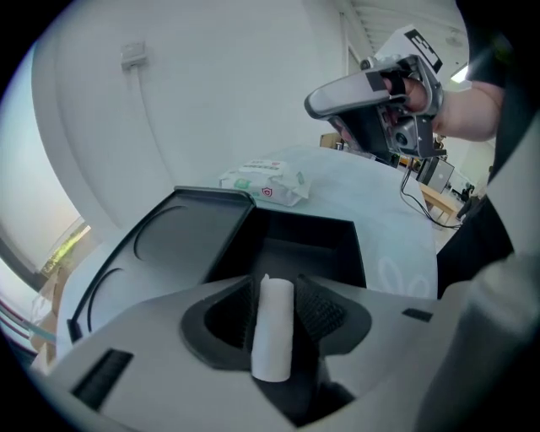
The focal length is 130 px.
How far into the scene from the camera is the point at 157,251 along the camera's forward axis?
0.100 meters

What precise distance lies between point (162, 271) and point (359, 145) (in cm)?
24.8

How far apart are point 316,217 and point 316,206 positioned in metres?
0.110

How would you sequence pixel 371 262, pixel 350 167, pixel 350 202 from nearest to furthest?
pixel 371 262
pixel 350 202
pixel 350 167

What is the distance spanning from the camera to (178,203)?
154 mm

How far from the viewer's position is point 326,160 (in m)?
0.449

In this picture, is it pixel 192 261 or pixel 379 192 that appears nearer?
pixel 192 261

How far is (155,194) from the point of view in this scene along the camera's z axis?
1.318ft

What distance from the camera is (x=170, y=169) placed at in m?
0.411

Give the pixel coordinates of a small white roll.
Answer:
(275, 328)

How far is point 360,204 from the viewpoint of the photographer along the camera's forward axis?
9.48 inches

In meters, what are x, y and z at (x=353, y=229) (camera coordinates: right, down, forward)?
(0.089, 0.015, 0.123)

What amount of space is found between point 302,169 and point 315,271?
1.098ft

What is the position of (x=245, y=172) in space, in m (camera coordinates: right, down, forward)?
(-0.054, -0.086, 0.249)

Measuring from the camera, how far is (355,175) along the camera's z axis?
0.348 meters

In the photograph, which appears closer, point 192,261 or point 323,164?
point 192,261

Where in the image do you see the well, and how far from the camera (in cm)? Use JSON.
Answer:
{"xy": [303, 244], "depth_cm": 17.5}

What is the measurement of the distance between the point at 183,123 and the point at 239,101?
10.88 inches

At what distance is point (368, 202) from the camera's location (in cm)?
24.6
